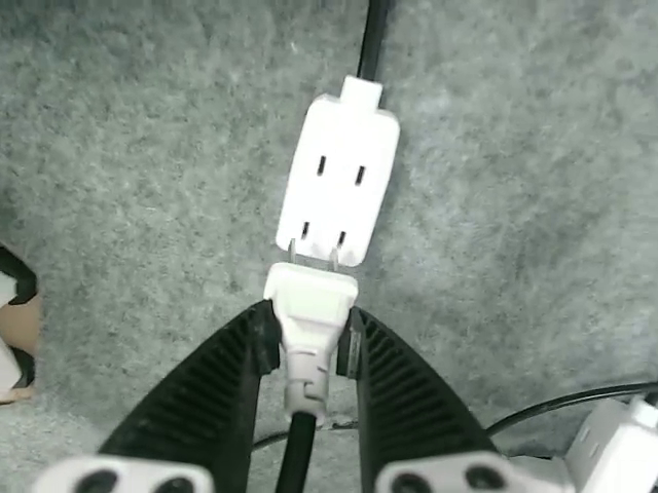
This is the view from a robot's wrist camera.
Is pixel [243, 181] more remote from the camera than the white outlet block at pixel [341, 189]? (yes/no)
Yes.
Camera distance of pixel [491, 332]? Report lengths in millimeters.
187 mm.
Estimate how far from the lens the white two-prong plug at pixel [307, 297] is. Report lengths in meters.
0.128 m.
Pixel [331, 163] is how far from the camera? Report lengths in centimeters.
13.9 cm.
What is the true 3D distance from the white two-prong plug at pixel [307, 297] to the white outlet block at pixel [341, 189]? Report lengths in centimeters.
3.4 cm.
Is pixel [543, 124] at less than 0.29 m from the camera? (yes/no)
Yes.
